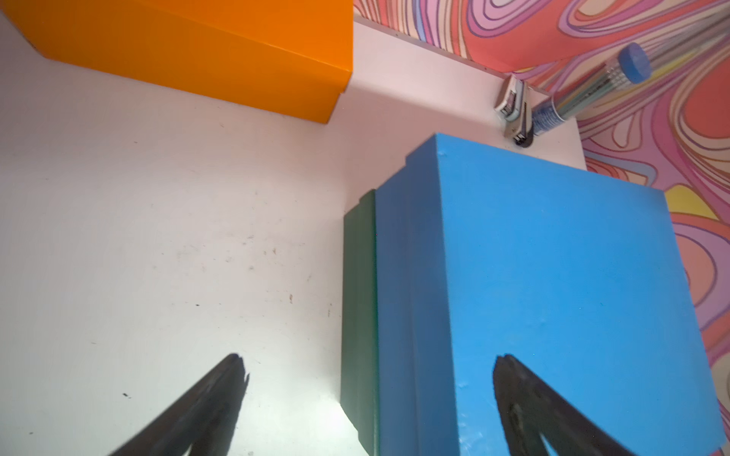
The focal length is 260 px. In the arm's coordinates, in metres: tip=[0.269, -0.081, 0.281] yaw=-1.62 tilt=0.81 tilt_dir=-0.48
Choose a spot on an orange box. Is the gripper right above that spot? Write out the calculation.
Orange box: pixel (264, 54)
Spot straight below the gripper: (281, 316)
Error right in the image ~ -0.049 m
Error up in the image ~ 0.270 m
Image right, in the arm's axes = (cos(yaw), sin(yaw)) = (cos(-1.62), sin(-1.62)) = (-0.049, -0.999)
Image up, in the arm's axes = (-sin(yaw), cos(yaw)) = (0.999, -0.049)
Move = error right * image right + error up * image up = -0.049 * (-0.049, -0.999) + 0.270 * (0.999, -0.049) = (0.272, 0.036) m
Goal = tip + move = (0.269, -0.081) + (0.272, 0.036) = (0.541, -0.045) m
Distance to move = sqrt(0.272**2 + 0.036**2) = 0.274 m
Lined up (within 0.02 m)? 0.274 >= 0.02, so no
